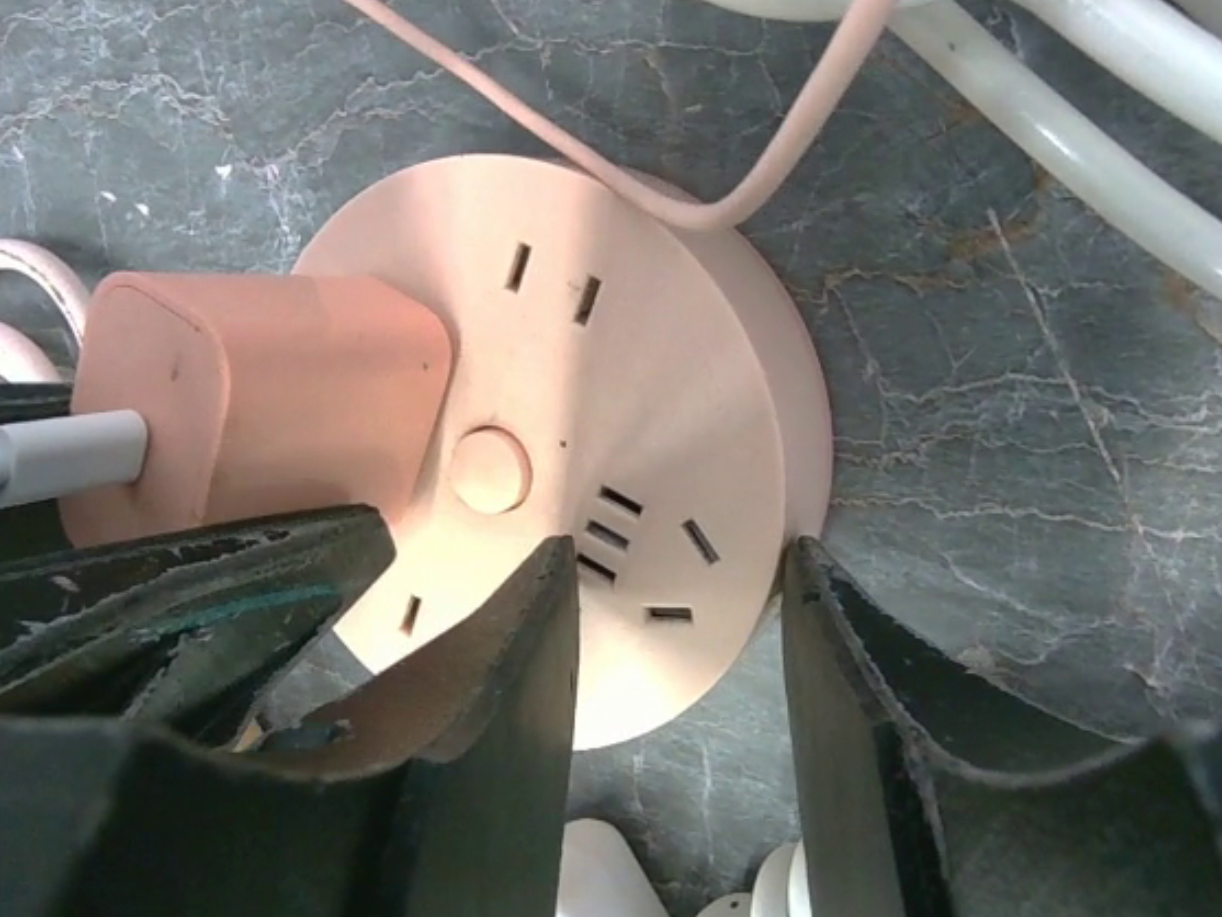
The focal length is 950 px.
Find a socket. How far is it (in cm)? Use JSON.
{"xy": [637, 428], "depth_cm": 14.4}
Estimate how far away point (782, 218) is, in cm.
15.9
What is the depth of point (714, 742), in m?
0.186
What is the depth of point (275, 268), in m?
0.200
